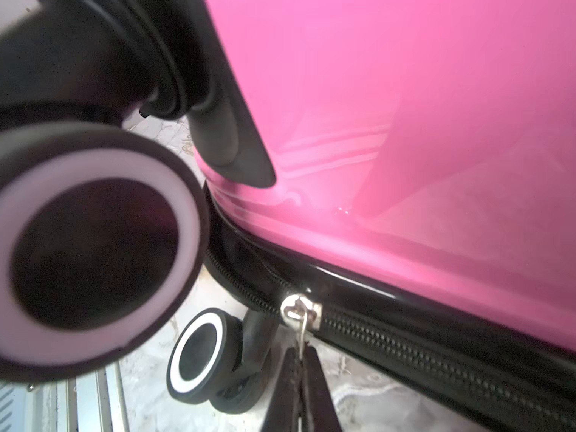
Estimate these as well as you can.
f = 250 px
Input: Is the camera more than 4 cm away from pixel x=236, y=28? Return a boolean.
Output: true
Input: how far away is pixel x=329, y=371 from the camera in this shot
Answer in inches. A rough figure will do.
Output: 7 in
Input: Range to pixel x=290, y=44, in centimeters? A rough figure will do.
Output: 6 cm
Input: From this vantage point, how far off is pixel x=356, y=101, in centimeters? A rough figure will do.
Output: 6 cm
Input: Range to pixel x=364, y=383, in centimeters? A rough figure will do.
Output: 18 cm
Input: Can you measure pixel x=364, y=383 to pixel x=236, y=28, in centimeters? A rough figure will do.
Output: 20 cm
